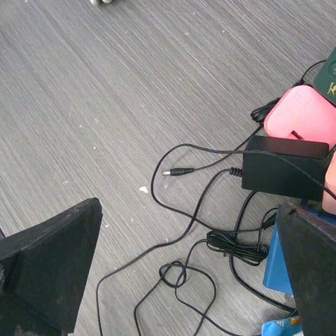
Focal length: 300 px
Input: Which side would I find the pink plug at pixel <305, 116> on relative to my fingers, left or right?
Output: right
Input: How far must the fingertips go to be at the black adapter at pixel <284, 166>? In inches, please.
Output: 5.5 inches
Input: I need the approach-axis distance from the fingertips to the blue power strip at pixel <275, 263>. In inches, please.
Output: 0.7 inches
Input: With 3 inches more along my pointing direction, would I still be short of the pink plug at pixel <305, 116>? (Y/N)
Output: Y
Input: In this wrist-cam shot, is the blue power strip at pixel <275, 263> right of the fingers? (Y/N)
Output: Y
